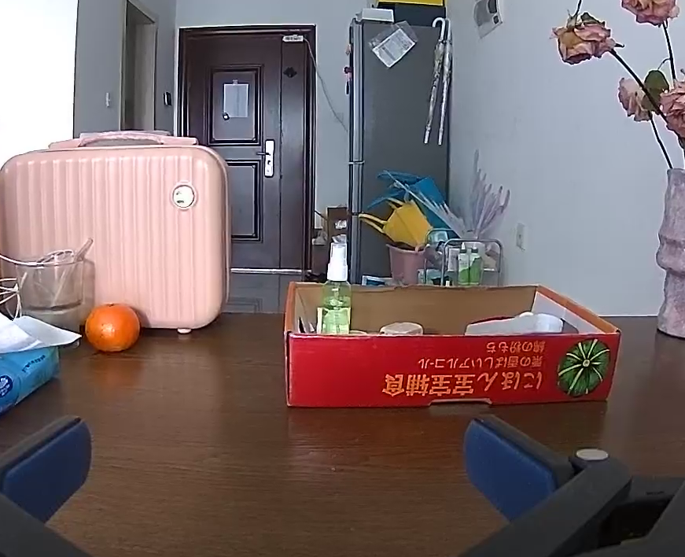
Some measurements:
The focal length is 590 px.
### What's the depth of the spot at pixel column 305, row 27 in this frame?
about 4.73 meters

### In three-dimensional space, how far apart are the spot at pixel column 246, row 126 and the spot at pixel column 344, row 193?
about 1.02 meters

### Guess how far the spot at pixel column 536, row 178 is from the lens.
about 1.99 meters

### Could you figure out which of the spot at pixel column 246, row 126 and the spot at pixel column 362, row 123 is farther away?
the spot at pixel column 246, row 126

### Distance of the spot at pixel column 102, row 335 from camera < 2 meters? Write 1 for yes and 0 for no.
1

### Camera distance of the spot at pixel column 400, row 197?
about 3.07 meters

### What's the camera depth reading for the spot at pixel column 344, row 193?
about 5.04 meters

